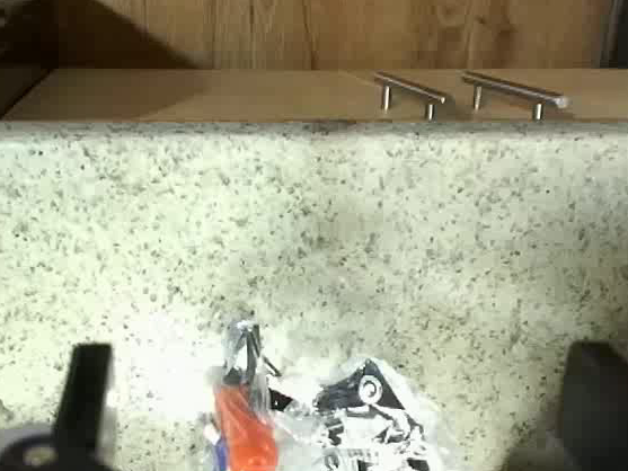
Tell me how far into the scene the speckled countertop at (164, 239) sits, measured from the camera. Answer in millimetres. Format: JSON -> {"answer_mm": 487}
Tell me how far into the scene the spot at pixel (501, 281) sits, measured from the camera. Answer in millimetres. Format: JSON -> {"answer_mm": 551}
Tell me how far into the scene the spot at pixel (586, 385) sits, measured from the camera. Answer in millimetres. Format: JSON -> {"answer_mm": 159}
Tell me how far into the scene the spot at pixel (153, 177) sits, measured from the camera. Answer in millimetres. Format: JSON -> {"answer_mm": 475}
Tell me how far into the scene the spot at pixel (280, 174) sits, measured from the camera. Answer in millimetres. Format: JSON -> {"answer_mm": 492}
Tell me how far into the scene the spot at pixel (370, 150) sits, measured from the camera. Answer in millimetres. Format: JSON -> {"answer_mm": 501}
